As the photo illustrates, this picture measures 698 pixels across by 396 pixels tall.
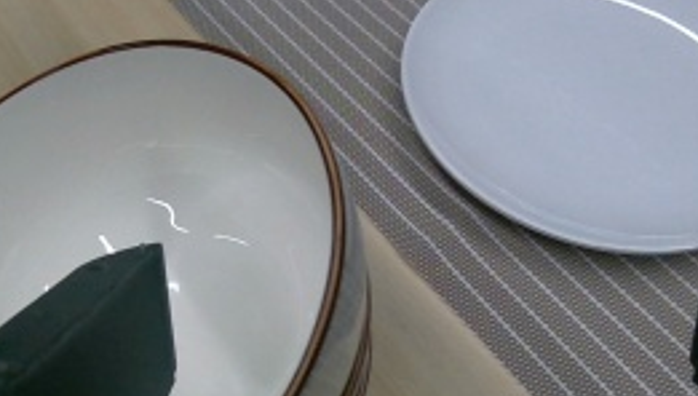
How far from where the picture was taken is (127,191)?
0.629 feet

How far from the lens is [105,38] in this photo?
1.109 ft

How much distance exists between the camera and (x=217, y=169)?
18.6 centimetres

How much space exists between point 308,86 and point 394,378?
0.162 meters

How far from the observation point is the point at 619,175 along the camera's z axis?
0.270 m

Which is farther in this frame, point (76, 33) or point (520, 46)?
point (76, 33)

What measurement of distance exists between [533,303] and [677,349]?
0.060 m

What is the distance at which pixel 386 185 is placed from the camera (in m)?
0.277

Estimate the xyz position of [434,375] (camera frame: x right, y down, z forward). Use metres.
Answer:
(0.034, 0.070, 0.225)

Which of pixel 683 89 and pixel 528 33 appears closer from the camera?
pixel 683 89

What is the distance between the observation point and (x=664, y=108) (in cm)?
29.2

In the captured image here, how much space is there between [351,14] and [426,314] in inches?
7.50

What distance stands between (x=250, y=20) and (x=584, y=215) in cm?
21.6

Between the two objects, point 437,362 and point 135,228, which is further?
point 437,362

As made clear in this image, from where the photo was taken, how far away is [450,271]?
250 millimetres

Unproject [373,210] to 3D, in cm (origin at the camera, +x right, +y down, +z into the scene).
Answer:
(1.1, 0.6, 26.9)

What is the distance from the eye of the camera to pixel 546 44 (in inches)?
12.60

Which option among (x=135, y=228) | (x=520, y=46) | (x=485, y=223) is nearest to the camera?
(x=135, y=228)

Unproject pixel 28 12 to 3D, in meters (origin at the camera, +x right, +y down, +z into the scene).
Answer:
(-0.187, -0.108, 0.354)

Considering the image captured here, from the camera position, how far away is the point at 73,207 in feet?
0.626

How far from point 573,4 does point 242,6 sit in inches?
7.62

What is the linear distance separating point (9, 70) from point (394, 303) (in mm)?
245

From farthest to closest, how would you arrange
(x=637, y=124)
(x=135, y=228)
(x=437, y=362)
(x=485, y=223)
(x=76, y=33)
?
(x=76, y=33), (x=637, y=124), (x=485, y=223), (x=437, y=362), (x=135, y=228)
